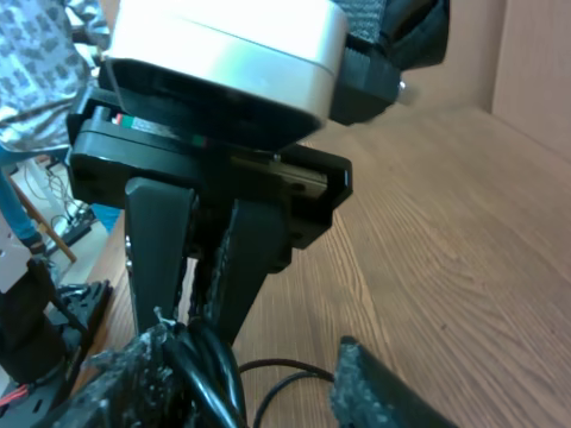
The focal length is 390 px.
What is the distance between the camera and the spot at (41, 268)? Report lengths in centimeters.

The depth is 38.0 centimeters.

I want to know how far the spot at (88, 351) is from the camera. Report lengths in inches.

Depth: 18.7 inches.

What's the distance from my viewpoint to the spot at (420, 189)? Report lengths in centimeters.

About 65.8 centimeters.

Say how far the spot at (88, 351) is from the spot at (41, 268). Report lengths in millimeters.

It comes to 153 millimeters.

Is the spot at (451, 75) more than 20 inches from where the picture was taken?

yes

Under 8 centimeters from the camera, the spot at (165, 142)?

no

